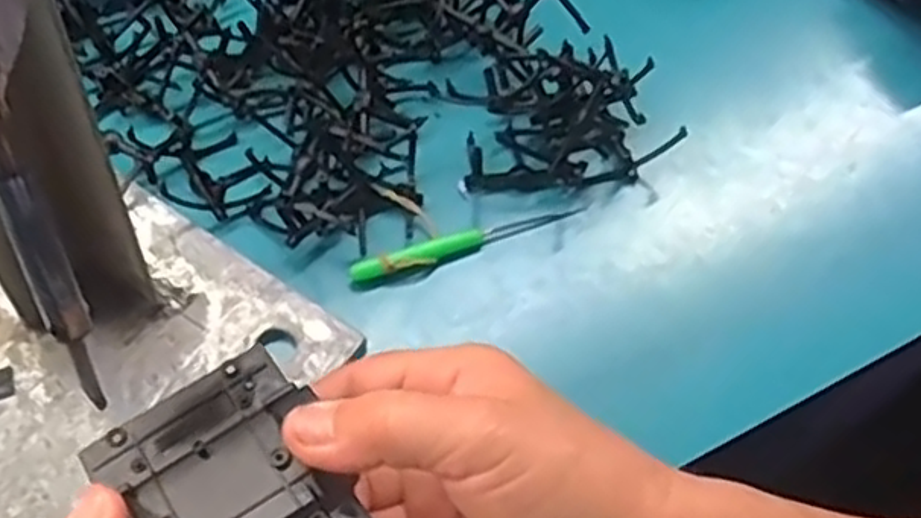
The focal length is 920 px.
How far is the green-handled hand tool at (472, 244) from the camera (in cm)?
42.2
